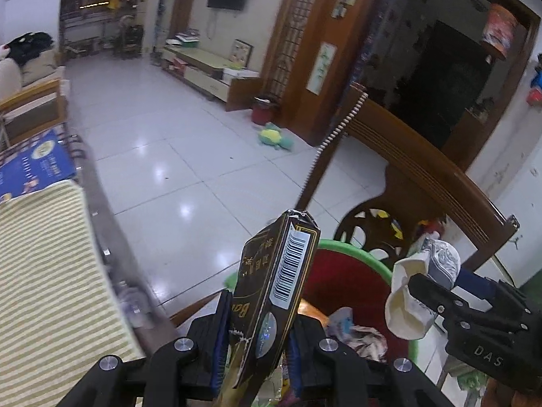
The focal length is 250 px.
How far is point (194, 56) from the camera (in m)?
2.299
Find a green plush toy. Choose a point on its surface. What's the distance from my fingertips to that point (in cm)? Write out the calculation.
Where the fingertips would meet: pixel (255, 302), depth: about 13.1 cm
Green plush toy: pixel (270, 136), depth: about 190.7 cm
Forward = object depth - fingertip depth = 190.7 - 13.1 = 177.6 cm
Right of the fingertips: about 11.9 cm
Down from the fingertips: about -86.3 cm
Straight-line distance = sqrt(forward^2 + right^2 + down^2) = sqrt(177.6^2 + 11.9^2 + (-86.3)^2) = 197.8 cm
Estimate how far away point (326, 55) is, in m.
1.558
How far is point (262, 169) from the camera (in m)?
1.727
